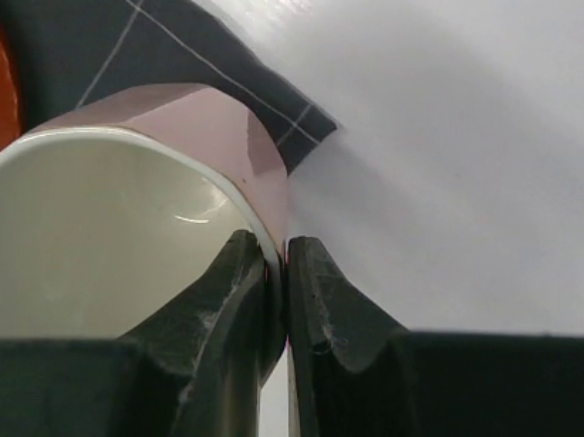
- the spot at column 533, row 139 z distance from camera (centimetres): 26.5
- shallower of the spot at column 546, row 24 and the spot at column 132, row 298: spot at column 132, row 298
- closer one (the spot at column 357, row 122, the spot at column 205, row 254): spot at column 205, row 254
